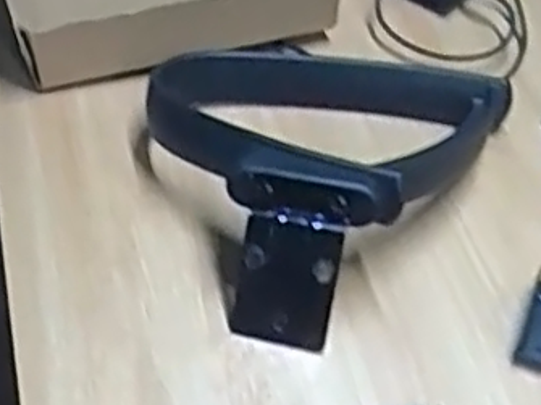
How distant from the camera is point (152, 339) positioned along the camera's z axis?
74.0cm

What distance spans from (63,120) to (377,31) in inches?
13.13

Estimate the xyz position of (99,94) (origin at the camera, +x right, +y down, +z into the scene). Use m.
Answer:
(-0.168, -0.107, 0.907)

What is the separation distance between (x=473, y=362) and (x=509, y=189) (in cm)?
18.9

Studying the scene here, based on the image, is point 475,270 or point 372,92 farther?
point 372,92

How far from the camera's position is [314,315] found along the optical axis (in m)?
0.709

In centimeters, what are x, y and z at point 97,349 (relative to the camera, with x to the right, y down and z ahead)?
(-13.2, 11.2, 70.3)

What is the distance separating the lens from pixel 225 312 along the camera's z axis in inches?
28.88

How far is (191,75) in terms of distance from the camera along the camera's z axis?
84.3 centimetres

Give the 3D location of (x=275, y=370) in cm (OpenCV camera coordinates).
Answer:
(0.3, 12.6, 70.4)

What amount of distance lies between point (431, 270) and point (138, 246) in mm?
244

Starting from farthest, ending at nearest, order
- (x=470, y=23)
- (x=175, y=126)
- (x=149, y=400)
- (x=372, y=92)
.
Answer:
(x=470, y=23) > (x=372, y=92) > (x=175, y=126) > (x=149, y=400)

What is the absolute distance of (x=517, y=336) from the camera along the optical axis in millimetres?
733

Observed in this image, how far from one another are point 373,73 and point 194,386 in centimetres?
33.8

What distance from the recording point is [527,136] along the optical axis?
88.6cm

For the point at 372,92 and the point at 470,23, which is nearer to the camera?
the point at 372,92

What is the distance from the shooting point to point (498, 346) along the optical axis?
2.376 ft

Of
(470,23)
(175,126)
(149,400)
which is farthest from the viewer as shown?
(470,23)

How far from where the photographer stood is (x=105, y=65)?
90.4cm

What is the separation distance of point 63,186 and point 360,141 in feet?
0.941

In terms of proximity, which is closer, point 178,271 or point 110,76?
point 178,271

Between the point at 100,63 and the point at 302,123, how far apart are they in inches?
8.06

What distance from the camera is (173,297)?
2.490 feet
